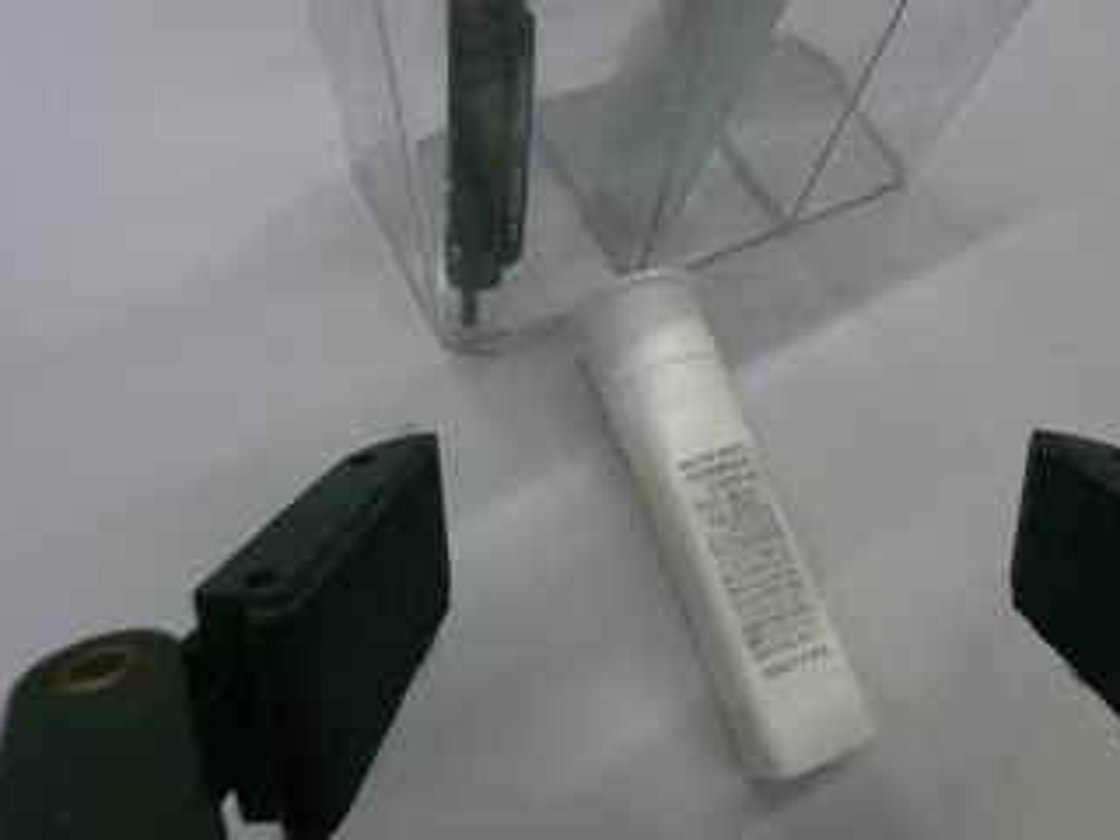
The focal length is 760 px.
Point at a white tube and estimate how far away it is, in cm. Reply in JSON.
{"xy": [778, 663], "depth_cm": 12.1}
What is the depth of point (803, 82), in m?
0.130
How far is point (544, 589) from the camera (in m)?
0.139
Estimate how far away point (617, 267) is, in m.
0.153
